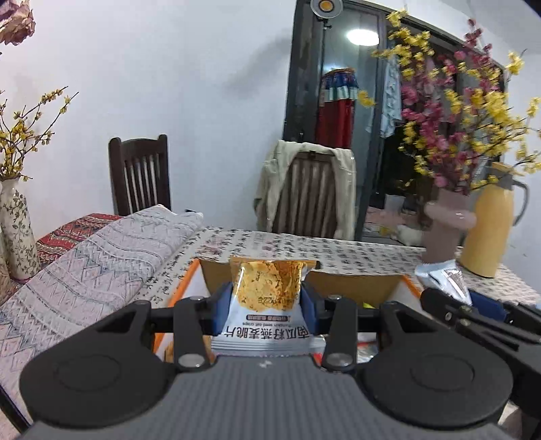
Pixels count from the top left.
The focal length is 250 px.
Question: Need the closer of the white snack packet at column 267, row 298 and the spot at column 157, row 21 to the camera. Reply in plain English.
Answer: Of the two, the white snack packet at column 267, row 298 and the spot at column 157, row 21, the one nearest the camera is the white snack packet at column 267, row 298.

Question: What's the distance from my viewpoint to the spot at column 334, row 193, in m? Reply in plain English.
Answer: The spot at column 334, row 193 has a depth from the camera of 1.339 m.

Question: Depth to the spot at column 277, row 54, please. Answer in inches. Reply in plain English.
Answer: The range from the camera to the spot at column 277, row 54 is 63.7 in.

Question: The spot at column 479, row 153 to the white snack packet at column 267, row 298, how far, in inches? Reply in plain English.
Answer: Measured in 3D, the distance from the spot at column 479, row 153 to the white snack packet at column 267, row 298 is 24.9 in.

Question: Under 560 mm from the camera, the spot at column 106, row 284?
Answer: yes

